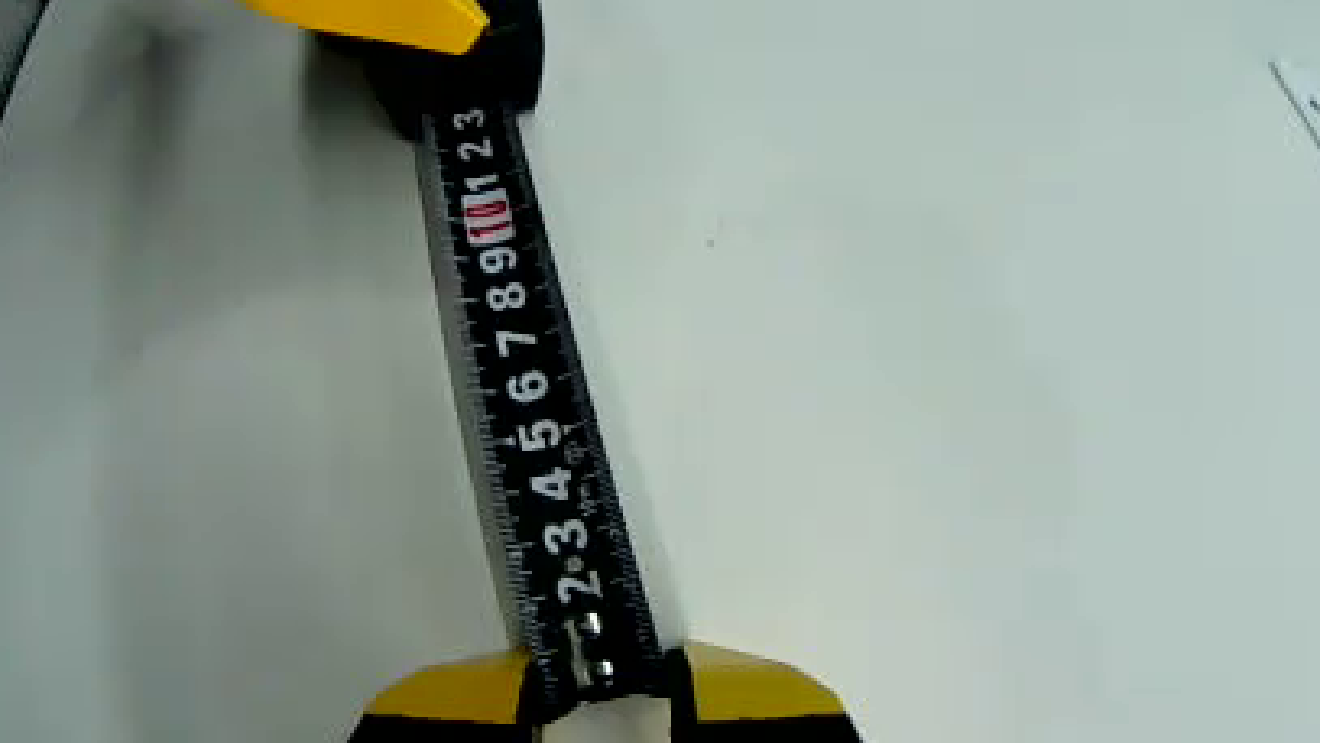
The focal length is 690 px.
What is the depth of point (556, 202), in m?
0.17
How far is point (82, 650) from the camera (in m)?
0.12
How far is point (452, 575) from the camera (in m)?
0.13
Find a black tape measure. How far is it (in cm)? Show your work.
Location: (540, 462)
Edge pixels: (465, 424), (584, 393)
Span in the image = sqrt((584 - 465)**2 + (424 - 393)**2) = 123 px
True span ~ 2.4 cm
Distance from the camera = focal length * true span / span in the image = 690 * 2.4 / 123 = 13.5 cm
